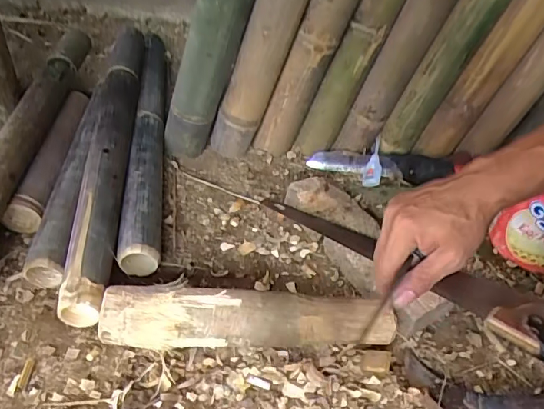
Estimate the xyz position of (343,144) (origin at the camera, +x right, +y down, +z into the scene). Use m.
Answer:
(0.137, -0.115, 0.920)

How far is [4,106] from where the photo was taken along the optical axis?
834 millimetres

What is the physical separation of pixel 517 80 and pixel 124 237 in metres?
0.72

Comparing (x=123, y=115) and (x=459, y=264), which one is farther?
(x=123, y=115)

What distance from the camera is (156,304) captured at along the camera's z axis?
565 mm

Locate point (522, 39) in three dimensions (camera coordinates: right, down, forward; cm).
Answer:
(41.6, -27.4, 79.3)

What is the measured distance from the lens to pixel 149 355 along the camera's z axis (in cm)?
58.8

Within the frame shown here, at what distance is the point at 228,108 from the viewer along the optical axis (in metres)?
0.81

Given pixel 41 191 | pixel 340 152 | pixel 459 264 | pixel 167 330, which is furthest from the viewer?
pixel 340 152

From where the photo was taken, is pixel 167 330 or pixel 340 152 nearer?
pixel 167 330

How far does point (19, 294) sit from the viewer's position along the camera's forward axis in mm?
640

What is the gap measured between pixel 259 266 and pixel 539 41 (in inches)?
23.47

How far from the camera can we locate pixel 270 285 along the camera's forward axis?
2.283 feet

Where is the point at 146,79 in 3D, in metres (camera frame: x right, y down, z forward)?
(-0.240, -0.238, 0.911)

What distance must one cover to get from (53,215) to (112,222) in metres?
0.09

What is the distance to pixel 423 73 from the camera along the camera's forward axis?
32.60 inches

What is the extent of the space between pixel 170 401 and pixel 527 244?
579 mm

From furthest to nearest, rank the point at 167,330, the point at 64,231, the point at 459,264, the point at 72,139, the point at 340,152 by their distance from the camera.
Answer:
the point at 340,152, the point at 72,139, the point at 64,231, the point at 167,330, the point at 459,264

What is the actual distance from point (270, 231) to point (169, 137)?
25.4cm

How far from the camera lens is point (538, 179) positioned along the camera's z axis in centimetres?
38.9

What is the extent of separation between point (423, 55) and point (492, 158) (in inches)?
19.01

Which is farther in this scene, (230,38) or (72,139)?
(72,139)

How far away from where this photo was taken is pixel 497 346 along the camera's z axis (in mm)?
661
